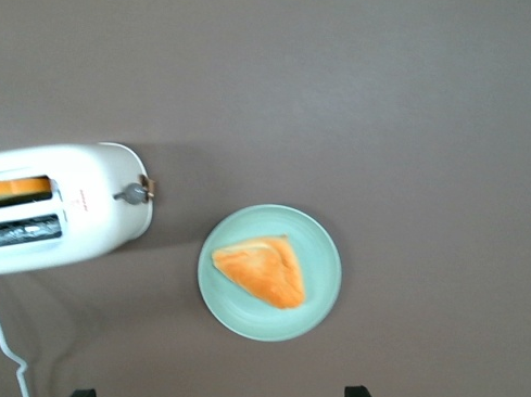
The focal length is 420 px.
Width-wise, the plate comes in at two hundred four millimetres.
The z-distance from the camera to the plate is six hundred eighteen millimetres.
